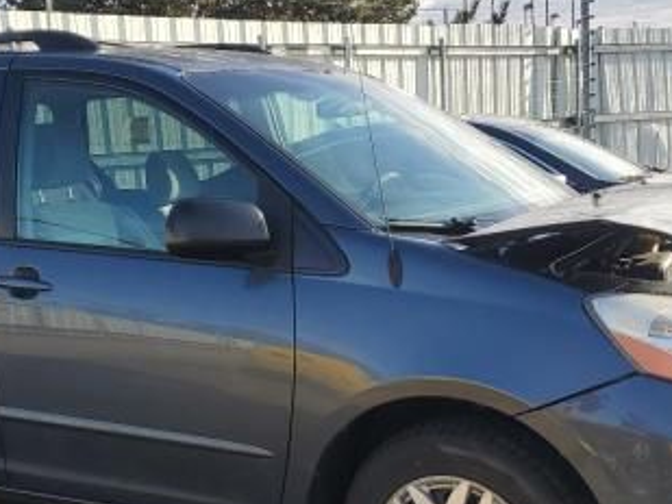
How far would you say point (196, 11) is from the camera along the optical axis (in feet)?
85.0

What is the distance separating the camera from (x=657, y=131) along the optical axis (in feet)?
54.9

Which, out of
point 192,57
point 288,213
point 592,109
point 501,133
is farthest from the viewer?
point 592,109

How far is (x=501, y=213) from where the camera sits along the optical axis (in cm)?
374

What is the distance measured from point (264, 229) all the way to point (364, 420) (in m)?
0.61

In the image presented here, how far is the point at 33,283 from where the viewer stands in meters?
3.70

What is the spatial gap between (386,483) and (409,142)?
137cm

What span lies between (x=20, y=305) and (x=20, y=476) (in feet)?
1.99

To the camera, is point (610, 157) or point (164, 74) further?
point (610, 157)

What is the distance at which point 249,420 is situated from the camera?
336cm

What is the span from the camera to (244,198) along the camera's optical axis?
11.4 ft

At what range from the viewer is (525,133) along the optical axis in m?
8.19

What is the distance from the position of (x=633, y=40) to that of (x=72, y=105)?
1377cm

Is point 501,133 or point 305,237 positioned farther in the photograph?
point 501,133

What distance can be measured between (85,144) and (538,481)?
6.06 feet

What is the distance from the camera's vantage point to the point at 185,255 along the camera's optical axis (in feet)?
11.3

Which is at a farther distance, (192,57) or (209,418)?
(192,57)

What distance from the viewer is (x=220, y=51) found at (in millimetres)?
4317

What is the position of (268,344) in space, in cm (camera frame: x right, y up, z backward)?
(-19, -26, -330)

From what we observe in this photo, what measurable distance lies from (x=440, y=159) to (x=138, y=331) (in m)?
1.24

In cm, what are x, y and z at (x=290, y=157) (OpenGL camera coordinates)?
(-14, 28, -350)

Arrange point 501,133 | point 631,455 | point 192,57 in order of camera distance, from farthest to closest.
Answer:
point 501,133 → point 192,57 → point 631,455

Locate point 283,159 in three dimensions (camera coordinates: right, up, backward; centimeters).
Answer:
(-16, 27, -348)
